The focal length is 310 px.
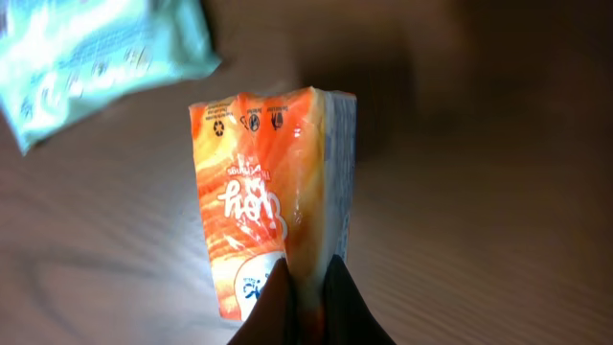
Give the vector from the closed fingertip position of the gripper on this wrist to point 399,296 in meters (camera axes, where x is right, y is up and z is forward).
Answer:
(0.054, -0.036, 0.080)

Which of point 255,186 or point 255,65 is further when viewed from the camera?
point 255,65

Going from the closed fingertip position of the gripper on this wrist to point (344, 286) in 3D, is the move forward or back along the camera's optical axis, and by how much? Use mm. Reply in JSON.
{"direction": "back", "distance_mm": 22}

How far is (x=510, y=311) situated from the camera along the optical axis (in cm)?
17.0

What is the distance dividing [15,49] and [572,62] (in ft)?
0.926

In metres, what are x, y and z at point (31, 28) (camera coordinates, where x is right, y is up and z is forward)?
(-0.137, 0.072, 0.155)

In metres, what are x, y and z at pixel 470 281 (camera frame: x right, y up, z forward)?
(0.092, -0.061, 0.170)

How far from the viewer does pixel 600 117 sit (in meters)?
0.156

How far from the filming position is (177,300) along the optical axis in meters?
0.188

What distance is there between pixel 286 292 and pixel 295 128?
4.0 centimetres

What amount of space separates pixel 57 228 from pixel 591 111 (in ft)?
1.007

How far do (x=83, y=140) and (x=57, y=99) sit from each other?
31 millimetres

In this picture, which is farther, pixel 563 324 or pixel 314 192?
pixel 563 324

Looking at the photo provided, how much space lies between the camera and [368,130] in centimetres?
16.7

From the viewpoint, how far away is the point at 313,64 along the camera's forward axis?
16.6cm

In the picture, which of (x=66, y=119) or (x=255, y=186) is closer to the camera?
(x=255, y=186)

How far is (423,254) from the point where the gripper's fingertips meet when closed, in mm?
102

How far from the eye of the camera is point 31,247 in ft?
0.635

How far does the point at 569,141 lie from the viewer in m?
0.158

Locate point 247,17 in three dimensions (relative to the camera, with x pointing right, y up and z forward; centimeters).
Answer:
(-3.0, 8.3, 16.7)

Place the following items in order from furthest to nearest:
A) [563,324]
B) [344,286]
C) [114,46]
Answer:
1. [563,324]
2. [114,46]
3. [344,286]

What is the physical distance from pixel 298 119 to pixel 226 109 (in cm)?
2.4

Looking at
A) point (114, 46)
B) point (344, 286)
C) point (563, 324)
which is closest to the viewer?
point (344, 286)

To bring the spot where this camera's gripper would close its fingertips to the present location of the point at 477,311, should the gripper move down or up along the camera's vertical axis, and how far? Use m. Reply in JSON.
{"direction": "down", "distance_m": 0.044}

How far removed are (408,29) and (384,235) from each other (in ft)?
0.361

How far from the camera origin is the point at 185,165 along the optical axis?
17.9cm

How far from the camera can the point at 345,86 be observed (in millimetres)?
166
